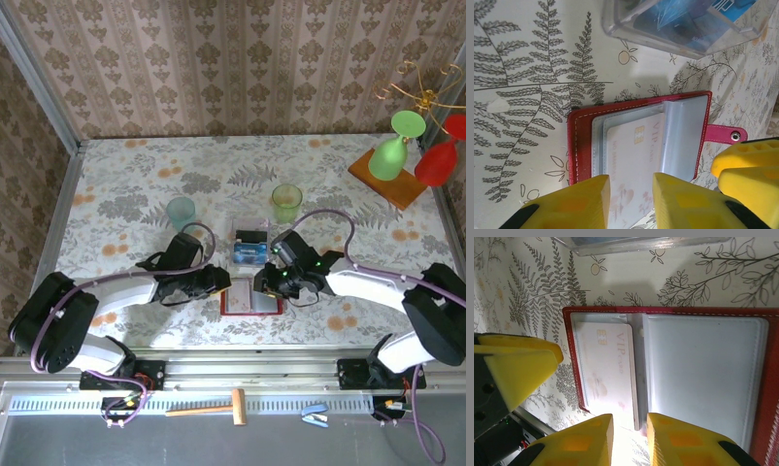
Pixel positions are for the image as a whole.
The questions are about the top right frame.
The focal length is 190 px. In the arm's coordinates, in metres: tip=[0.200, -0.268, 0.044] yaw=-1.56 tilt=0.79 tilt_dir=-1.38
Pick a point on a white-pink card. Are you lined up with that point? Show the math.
White-pink card: at (633, 143)
Spot straight below the gripper: (605, 166)
Offset right in the image ≈ 0.023 m
Offset up in the image ≈ 0.006 m
Image right, in the arm's axes = (cos(yaw), sin(yaw)) = (cos(-1.56), sin(-1.56)) = (0.011, -1.000)
Image up, in the arm's axes = (-sin(yaw), cos(yaw)) = (1.000, 0.011)
Move = offset right × image right + offset up × image up = 0.023 × (0.011, -1.000) + 0.006 × (1.000, 0.011) = (0.006, -0.023) m
New position = tip + move = (0.200, -0.268) + (0.006, -0.023) = (0.206, -0.291) m
Length of the move = √(0.006² + (-0.023)²) = 0.024 m
Lined up (within 0.02 m)? 0.024 ≥ 0.02, so no
